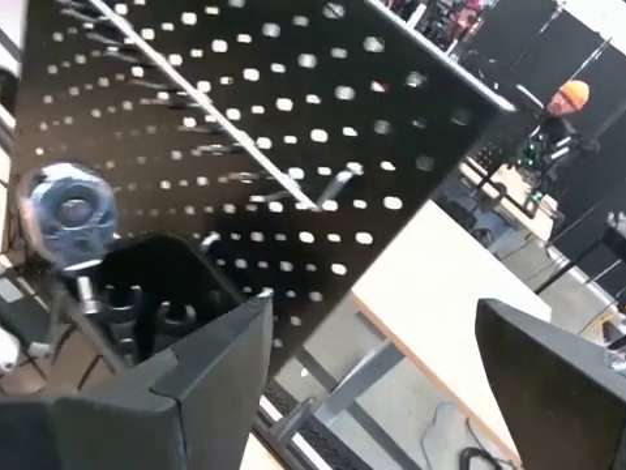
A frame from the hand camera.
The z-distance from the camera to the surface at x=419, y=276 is 1.13 metres.
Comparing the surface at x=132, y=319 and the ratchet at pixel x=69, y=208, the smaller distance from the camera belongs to the ratchet at pixel x=69, y=208.
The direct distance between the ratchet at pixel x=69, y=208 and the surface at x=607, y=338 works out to 3.09 metres.
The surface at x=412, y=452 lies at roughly 1.71 metres from the camera.
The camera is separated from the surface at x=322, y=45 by 0.20 metres.
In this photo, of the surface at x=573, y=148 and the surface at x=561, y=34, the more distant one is the surface at x=561, y=34.
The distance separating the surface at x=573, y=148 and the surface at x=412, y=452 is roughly 1.90 metres.
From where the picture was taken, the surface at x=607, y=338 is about 2.50 metres away.
